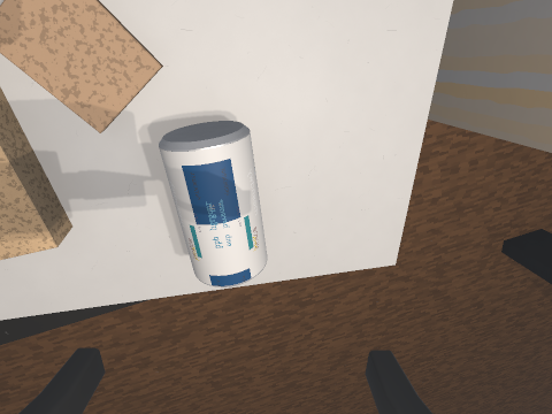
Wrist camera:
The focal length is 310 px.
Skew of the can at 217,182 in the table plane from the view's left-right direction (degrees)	84
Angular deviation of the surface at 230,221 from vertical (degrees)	79
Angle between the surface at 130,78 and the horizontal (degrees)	0
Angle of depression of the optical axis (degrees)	61
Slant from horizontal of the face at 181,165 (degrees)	34
